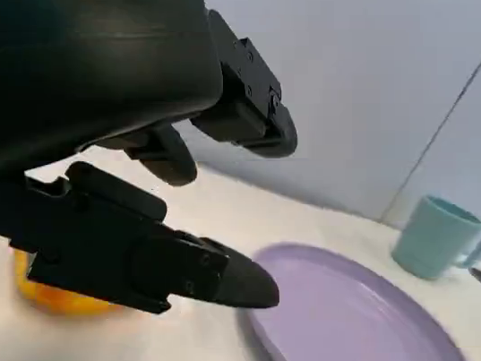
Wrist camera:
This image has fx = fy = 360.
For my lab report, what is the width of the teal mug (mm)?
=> 96
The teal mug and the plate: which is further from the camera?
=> teal mug
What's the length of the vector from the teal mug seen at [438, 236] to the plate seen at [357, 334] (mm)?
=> 198
